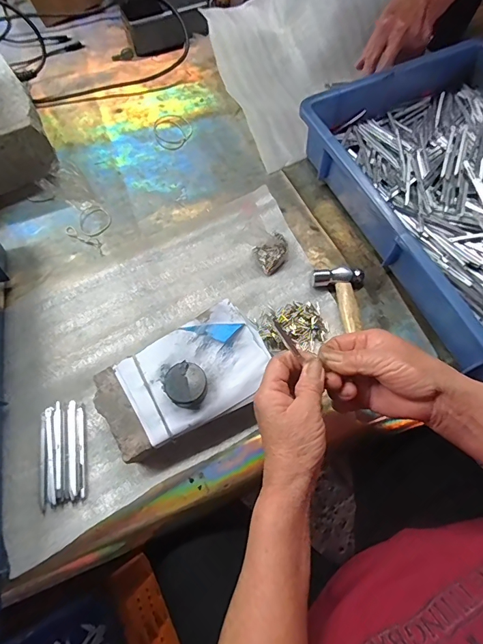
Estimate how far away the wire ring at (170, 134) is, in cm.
56.7
